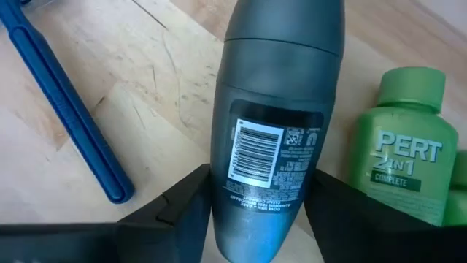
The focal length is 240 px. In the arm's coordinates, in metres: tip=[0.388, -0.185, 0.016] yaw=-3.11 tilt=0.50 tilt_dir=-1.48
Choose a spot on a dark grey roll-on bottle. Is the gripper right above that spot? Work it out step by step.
Dark grey roll-on bottle: pixel (273, 139)
Going straight down, the gripper lands at: (257, 175)
Gap right in the image ≈ 0.003 m
Gap up in the image ≈ 0.011 m
Image right, in the arm's axes = (cos(yaw), sin(yaw)) = (cos(-3.11), sin(-3.11)) = (-1.000, -0.032)
Image up, in the arm's axes = (-sin(yaw), cos(yaw)) = (0.032, -1.000)
Move = gap right × image right + gap up × image up = 0.003 × (-1.000, -0.032) + 0.011 × (0.032, -1.000) = (-0.003, -0.011) m
Goal = tip + move = (0.388, -0.185) + (-0.003, -0.011) = (0.385, -0.196) m
Distance to move = √((-0.003)² + (-0.011)²) = 0.011 m
Lined up (within 0.02 m)? 0.011 < 0.02, so yes
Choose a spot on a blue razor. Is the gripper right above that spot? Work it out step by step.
Blue razor: pixel (69, 109)
Going straight down, the gripper lands at: (257, 175)
Gap right in the image ≈ -0.080 m
Gap up in the image ≈ 0.028 m
Image right, in the arm's axes = (cos(yaw), sin(yaw)) = (cos(-3.11), sin(-3.11)) = (-1.000, -0.032)
Image up, in the arm's axes = (-sin(yaw), cos(yaw)) = (0.032, -1.000)
Move = gap right × image right + gap up × image up = -0.080 × (-1.000, -0.032) + 0.028 × (0.032, -1.000) = (0.081, -0.025) m
Goal = tip + move = (0.388, -0.185) + (0.081, -0.025) = (0.469, -0.210) m
Distance to move = √(0.081² + (-0.025)²) = 0.085 m
Lined up (within 0.02 m)? 0.085 ≥ 0.02, so no
